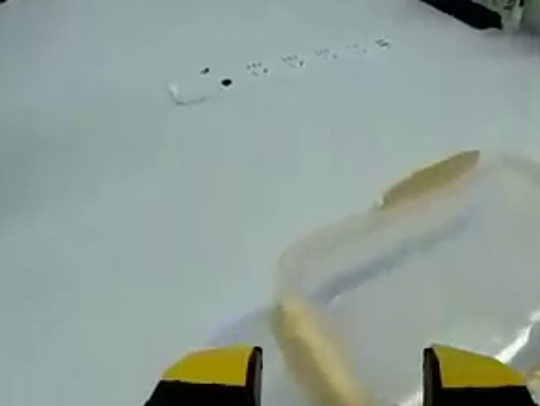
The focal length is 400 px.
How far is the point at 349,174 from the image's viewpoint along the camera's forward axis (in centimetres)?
29.2

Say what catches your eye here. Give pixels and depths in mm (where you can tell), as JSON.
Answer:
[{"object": "phone", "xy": [455, 6], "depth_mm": 542}, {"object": "yellow latch", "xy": [429, 181]}, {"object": "tabletop", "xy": [53, 209], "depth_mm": 270}, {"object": "clear plastic food container", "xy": [447, 287]}, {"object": "white table", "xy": [34, 246], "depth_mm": 248}]

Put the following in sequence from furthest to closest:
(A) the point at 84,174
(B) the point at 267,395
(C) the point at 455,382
(A) the point at 84,174 → (B) the point at 267,395 → (C) the point at 455,382

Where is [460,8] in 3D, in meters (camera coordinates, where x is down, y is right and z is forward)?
(-0.321, 0.306, 0.537)

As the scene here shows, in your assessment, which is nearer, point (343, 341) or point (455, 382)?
point (455, 382)

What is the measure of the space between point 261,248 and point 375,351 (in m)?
0.09

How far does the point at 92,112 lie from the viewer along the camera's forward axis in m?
0.35

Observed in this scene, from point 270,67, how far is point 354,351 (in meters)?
0.30

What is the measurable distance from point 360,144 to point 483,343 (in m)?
0.18

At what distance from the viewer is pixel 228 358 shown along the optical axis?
0.10 metres

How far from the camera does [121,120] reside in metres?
0.34

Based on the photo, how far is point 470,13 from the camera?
0.53 m

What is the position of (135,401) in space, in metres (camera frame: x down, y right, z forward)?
(0.106, -0.076, 0.184)

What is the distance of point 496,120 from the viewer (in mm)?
342

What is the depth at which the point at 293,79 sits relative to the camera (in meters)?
0.38

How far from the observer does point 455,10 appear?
536 millimetres

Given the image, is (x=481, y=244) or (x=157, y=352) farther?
(x=481, y=244)

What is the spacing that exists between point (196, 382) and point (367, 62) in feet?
1.30
